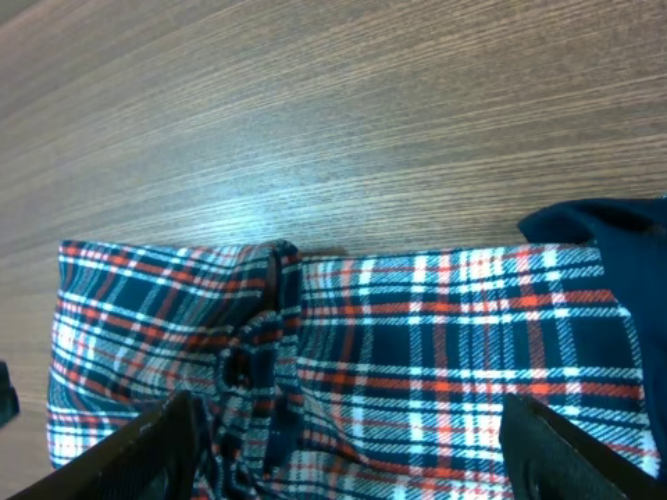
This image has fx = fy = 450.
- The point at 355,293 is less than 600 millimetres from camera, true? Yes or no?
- Yes.
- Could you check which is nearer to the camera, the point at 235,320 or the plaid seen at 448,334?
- The plaid seen at 448,334.
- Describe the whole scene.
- A rumpled plaid cloth in dark blue, white and red-orange lies on a brown wood-grain surface, with plain dark blue fabric at the right. Dark gripper fingers reach in from the bottom edge, and a bit of another black object shows at the left edge.
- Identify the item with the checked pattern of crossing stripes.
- It is a piece of plaid fabric in dark blue, white and red-orange.
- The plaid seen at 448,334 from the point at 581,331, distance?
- 55 millimetres.
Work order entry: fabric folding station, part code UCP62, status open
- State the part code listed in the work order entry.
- UCP62
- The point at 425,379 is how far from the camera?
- 204 millimetres.
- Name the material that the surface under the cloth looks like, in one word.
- Wood
